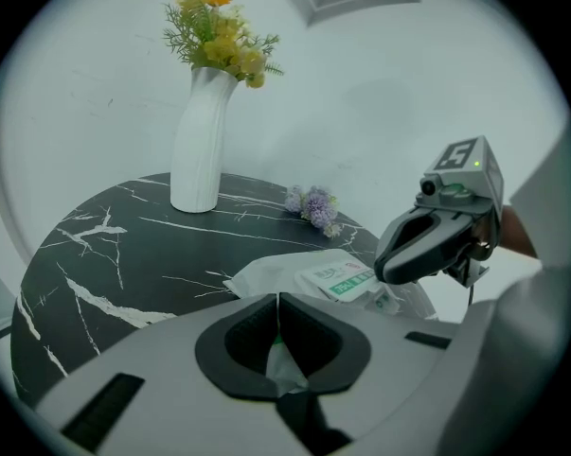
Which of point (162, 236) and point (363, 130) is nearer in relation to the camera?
point (162, 236)

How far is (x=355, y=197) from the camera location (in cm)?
54.8

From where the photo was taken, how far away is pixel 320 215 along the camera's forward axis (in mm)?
343

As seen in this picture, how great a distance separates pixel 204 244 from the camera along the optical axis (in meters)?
0.181

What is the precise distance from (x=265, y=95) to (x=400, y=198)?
703mm

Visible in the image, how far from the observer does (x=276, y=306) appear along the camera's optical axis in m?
0.096

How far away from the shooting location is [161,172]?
1.092 ft

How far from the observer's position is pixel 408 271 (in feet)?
0.316

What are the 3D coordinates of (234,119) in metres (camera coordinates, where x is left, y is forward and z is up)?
(0.192, 0.450, 0.418)

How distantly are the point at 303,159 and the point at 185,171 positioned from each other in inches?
20.59

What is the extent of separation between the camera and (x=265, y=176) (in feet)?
2.344

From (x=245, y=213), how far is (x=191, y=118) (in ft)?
0.664

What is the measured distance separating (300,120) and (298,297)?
706 mm

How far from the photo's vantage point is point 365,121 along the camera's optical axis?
17.45 inches

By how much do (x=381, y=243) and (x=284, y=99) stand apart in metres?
0.760

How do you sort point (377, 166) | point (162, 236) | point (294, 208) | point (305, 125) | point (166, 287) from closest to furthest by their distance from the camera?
point (166, 287) → point (162, 236) → point (294, 208) → point (377, 166) → point (305, 125)

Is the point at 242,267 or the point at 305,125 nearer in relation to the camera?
the point at 242,267

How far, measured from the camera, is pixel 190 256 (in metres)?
0.155

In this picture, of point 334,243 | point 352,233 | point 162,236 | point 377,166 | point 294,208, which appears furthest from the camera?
point 377,166

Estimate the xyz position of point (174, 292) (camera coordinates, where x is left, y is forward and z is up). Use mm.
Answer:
(108, 111, -64)

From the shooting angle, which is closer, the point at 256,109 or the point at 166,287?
the point at 166,287

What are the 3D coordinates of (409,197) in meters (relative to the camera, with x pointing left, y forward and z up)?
(-0.476, 0.448, 0.117)

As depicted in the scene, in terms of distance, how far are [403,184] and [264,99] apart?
0.670 m
